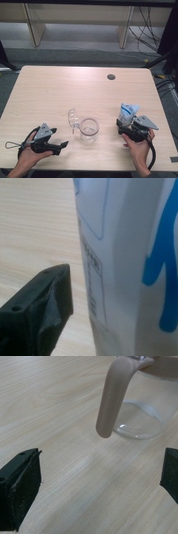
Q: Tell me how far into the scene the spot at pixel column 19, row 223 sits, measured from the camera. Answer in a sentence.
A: From the viewpoint of this photo, the spot at pixel column 19, row 223 is 0.319 meters away.
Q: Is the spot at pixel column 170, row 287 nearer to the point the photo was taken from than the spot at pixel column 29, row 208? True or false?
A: true
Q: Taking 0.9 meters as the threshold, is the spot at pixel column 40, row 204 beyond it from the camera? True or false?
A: false
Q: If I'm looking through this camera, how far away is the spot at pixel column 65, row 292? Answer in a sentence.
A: Relative to the camera, the spot at pixel column 65, row 292 sits at a depth of 0.096 meters.
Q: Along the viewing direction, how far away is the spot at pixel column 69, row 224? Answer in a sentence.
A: Along the camera's viewing axis, the spot at pixel column 69, row 224 is 0.293 meters out.
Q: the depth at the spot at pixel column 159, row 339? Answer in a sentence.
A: The spot at pixel column 159, row 339 appears at a camera distance of 0.062 meters.
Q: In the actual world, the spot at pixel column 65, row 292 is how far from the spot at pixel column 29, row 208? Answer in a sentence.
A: The Euclidean distance from the spot at pixel column 65, row 292 to the spot at pixel column 29, row 208 measures 0.275 meters.
